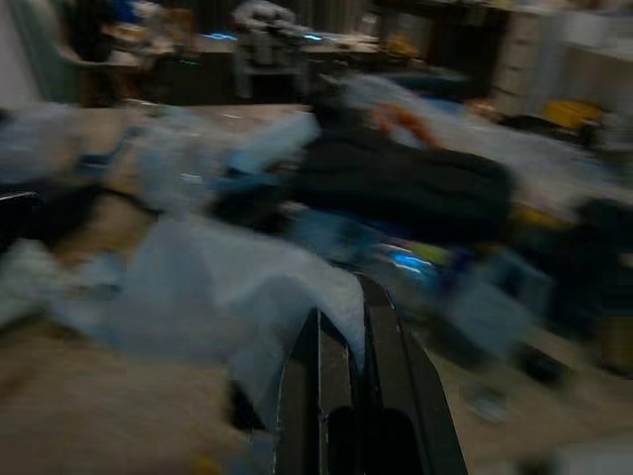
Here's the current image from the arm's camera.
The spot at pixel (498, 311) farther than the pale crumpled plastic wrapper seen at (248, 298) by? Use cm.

16 centimetres

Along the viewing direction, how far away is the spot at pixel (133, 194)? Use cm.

41 centimetres

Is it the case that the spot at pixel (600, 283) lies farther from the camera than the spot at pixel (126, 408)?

yes

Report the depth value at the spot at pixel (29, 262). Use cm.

28 centimetres

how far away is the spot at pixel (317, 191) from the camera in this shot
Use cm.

34 centimetres

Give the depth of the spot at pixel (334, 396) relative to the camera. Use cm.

7 centimetres

